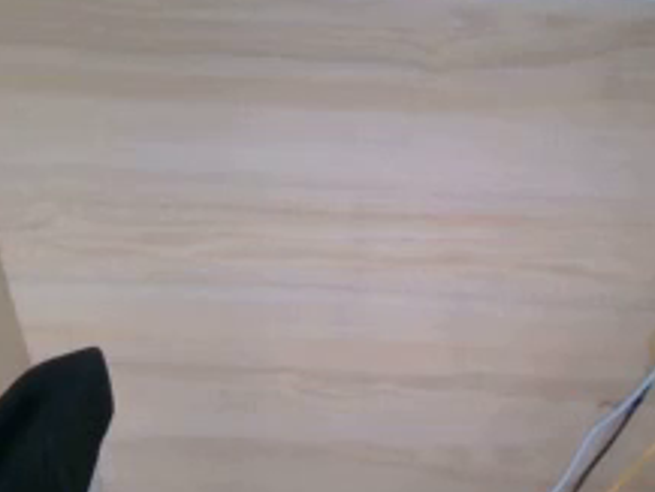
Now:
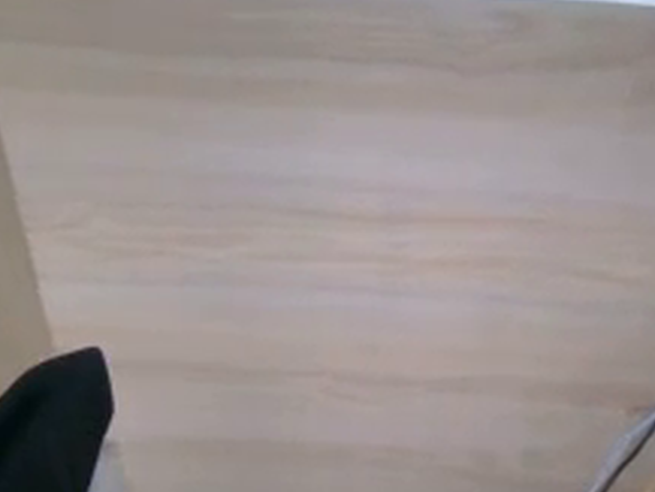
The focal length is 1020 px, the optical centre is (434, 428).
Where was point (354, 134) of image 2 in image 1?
[318, 130]
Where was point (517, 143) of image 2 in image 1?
[481, 138]
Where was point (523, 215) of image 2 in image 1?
[489, 211]
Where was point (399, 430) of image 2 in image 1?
[372, 426]
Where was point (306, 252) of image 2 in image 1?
[273, 248]
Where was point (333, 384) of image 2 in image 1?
[304, 381]
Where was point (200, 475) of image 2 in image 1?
[174, 473]
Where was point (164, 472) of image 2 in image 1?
[138, 470]
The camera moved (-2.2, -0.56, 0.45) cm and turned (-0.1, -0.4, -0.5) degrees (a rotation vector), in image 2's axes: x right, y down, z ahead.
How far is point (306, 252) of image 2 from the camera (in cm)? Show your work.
Same point in image 1: (273, 248)
Lens distortion: small
Corrected for the turn = (273, 248) rotated by (0.1, 0.4, 0.5) degrees = (282, 245)
Shift in x = 282 - 306 = -24 px
Pixels from centre = 282 - 434 = -152 px
Depth = (focal length * move right - pixels from centre * move ahead) / shift = (1020 * (-2.2) - (-152) * 0.45) / (-24) = (-2244 - (-68.4)) / (-24) = -2175.6 / (-24) = 90.6 cm
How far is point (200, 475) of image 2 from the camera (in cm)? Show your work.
Same point in image 1: (174, 473)
Lens distortion: small
Corrected for the turn = (174, 473) rotated by (0.1, 0.4, 0.5) degrees = (181, 469)
Shift in x = 181 - 200 = -19 px
Pixels from centre = 181 - 434 = -253 px
Depth = (focal length * move right - pixels from centre * move ahead) / shift = (1020 * (-2.2) - (-253) * 0.45) / (-19) = (-2244 - (-113.85)) / (-19) = -2130.15 / (-19) = 112.1 cm
